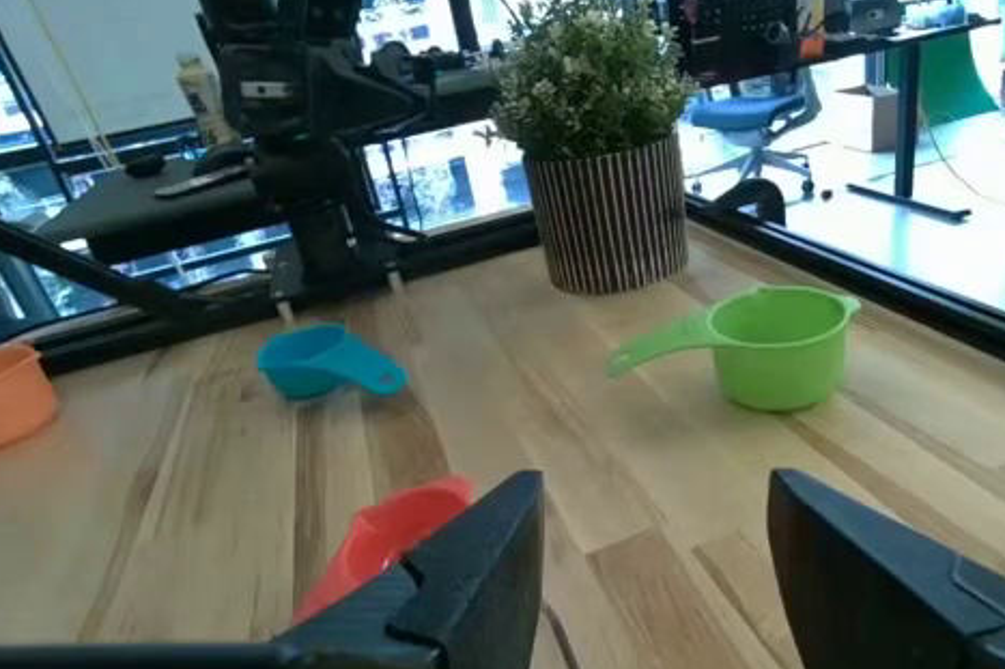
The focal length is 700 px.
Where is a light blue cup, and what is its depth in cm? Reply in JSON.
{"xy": [315, 358], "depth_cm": 49.1}
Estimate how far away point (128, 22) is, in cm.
244.6
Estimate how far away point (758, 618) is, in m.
0.277
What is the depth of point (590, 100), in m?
0.514
